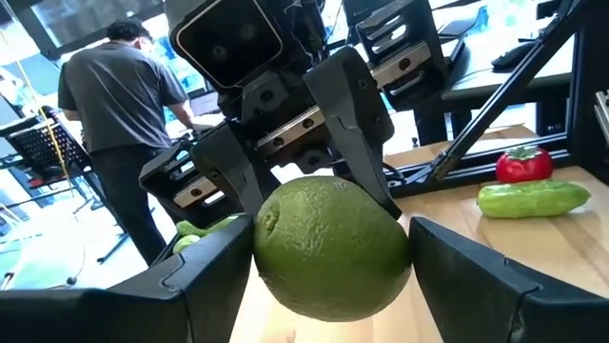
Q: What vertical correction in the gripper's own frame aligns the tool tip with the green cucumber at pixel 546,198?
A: down by 10.4 cm
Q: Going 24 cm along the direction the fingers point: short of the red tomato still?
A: yes
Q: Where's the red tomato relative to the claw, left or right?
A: right
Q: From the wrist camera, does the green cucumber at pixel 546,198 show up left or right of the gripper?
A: right
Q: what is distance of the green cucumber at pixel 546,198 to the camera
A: 38.4 cm
